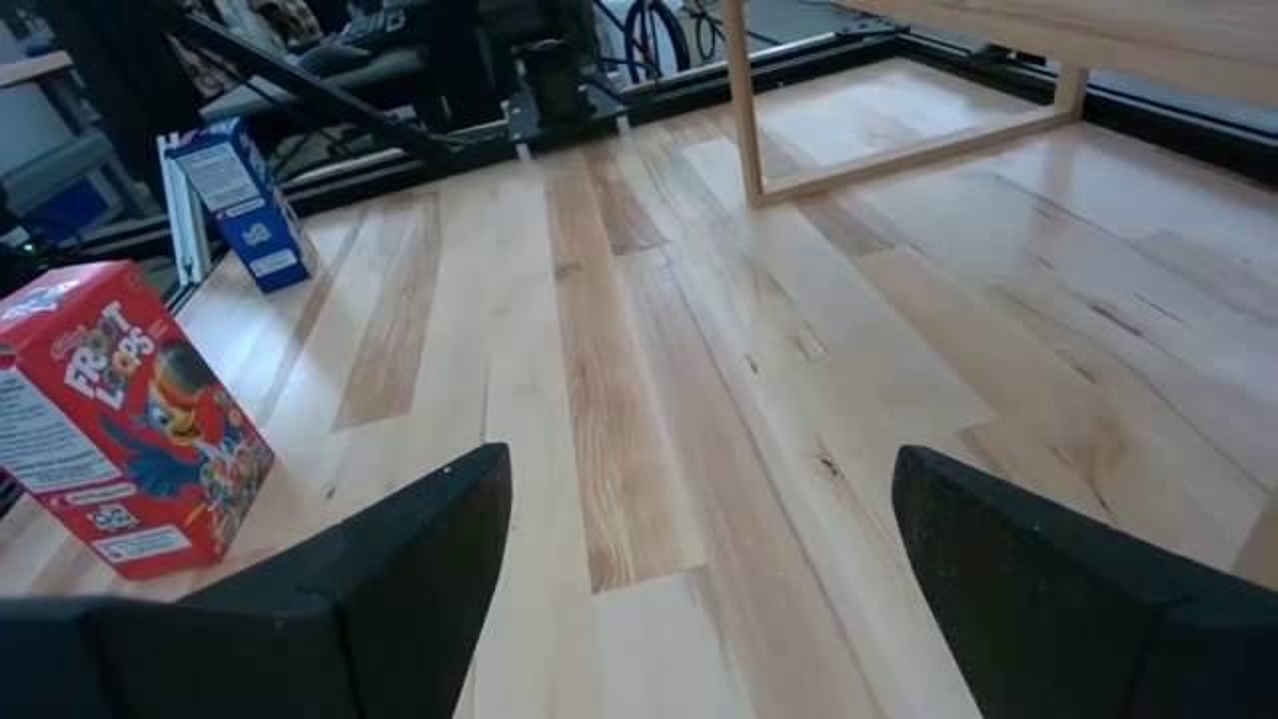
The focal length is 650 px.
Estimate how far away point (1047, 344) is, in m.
0.30
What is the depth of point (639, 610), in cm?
23.4
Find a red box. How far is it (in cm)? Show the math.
Pixel: (134, 450)
Endpoints: (14, 294), (213, 562)
Span in the image = √((213 − 14)² + (562 − 294)²) = 334 px
True span ≈ 13.5 cm
Distance = focal length × true span ÷ span in the image = 650 × 13.5 ÷ 334 = 26.3 cm
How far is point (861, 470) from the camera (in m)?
0.26
